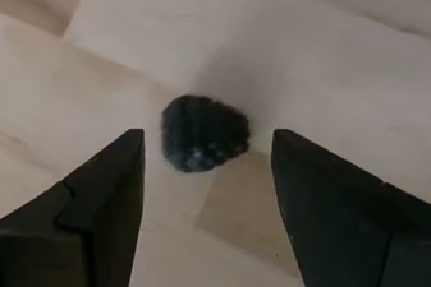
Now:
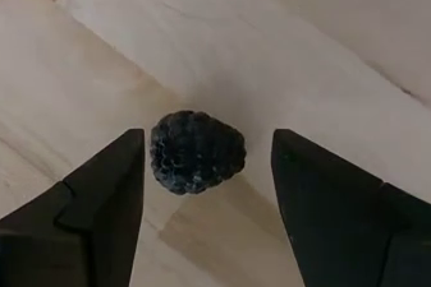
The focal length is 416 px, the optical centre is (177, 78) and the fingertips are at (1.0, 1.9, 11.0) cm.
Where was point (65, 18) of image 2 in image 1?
[74, 49]
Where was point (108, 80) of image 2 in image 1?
[119, 93]
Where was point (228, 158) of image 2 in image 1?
[232, 140]
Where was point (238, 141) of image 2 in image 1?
[241, 123]
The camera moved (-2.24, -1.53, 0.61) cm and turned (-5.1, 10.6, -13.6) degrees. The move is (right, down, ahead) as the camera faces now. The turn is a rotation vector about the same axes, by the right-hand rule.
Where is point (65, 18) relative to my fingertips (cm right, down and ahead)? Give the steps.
Match in image 1: (74, 49)
Lens distortion: small
Corrected for the turn = (74, 49) rotated by (5.1, -10.6, 13.6) degrees = (1, -26)
Parallax in x = 1 - 65 = -64 px
Pixels from centre = 1 - 177 = -176 px
Depth = (focal length * move right - pixels from centre * move ahead) / parallax = (416 * (-2.24) - (-176) * 0.61) / (-64) = (-931.84 - (-107.36)) / (-64) = -824.48 / (-64) = 12.9 cm
Right of the camera = (x - centre x) * depth / focal length = (65 - 177) * 12.9 / 416 = -3.5 cm
Down from the camera = (y - centre y) * depth / focal length = (18 - 78) * 12.9 / 416 = -1.9 cm
Offset = (right, down, depth) - fingertips = (-3.5, -1.9, 12.9) - (1.0, 1.9, 11.0) = (-4.5, -3.8, 1.9) cm
Between the fingers? no
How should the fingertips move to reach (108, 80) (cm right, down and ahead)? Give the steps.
Match in image 1: (119, 93)
Lens distortion: small
Corrected for the turn = (119, 93) rotated by (5.1, -10.6, 13.6) degrees = (40, 32)
Parallax in x = 40 - 108 = -68 px
Pixels from centre = 40 - 177 = -137 px
Depth = (focal length * move right - pixels from centre * move ahead) / parallax = (416 * (-2.24) - (-137) * 0.61) / (-68) = (-931.84 - (-83.57)) / (-68) = -848.27 / (-68) = 12.5 cm
Right of the camera = (x - centre x) * depth / focal length = (108 - 177) * 12.5 / 416 = -2.1 cm
Down from the camera = (y - centre y) * depth / focal length = (80 - 78) * 12.5 / 416 = 0.1 cm
Offset = (right, down, depth) - fingertips = (-2.1, 0.1, 12.5) - (1.0, 1.9, 11.0) = (-3.1, -1.8, 1.5) cm
Between the fingers? no
